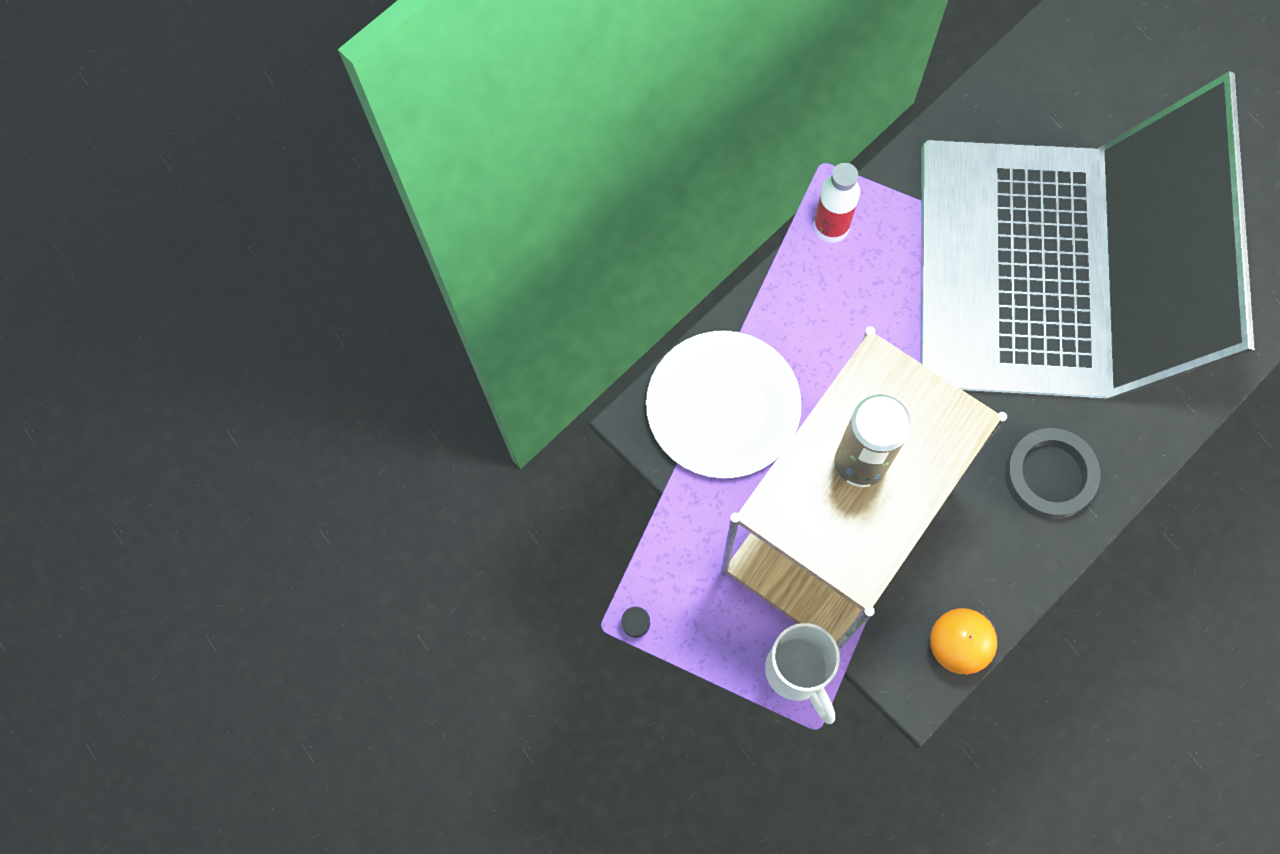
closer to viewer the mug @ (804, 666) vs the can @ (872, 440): can
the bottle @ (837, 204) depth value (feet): 5
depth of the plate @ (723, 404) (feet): 5
